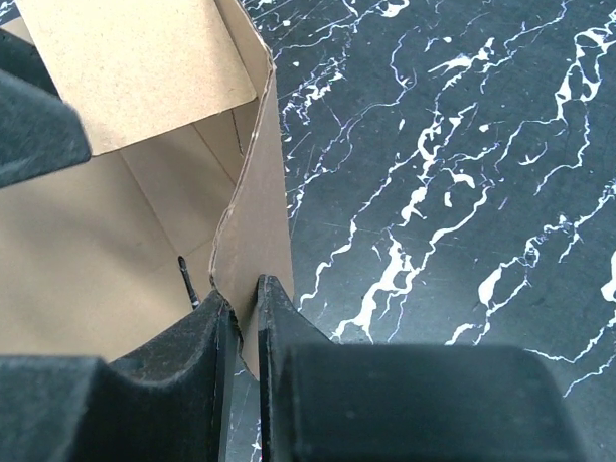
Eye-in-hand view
[request] In this image, which is closer: pixel (362, 13) or pixel (493, 369)?
[reply] Between pixel (362, 13) and pixel (493, 369), the one more in the foreground is pixel (493, 369).
[request] Pixel (128, 314) or pixel (439, 67), farther from camera?
[reply] Between pixel (128, 314) and pixel (439, 67), the greater distance from the camera belongs to pixel (439, 67).
[request] Distance, pixel (439, 67) to pixel (315, 304)?
[reply] The straight-line distance between pixel (439, 67) and pixel (315, 304) is 216 millimetres.
[request] Which one is closer up, pixel (573, 38) or pixel (315, 304)?
[reply] Of pixel (573, 38) and pixel (315, 304), nearest the camera position is pixel (315, 304).
[request] What's the distance from my viewpoint to pixel (341, 19)?
[reply] Pixel (341, 19) lies at roughly 381 millimetres from the camera.
[request] Between pixel (341, 19) and pixel (573, 38), how far is it?
[reply] Measured in 3D, the distance from pixel (573, 38) to pixel (341, 19) is 185 millimetres.
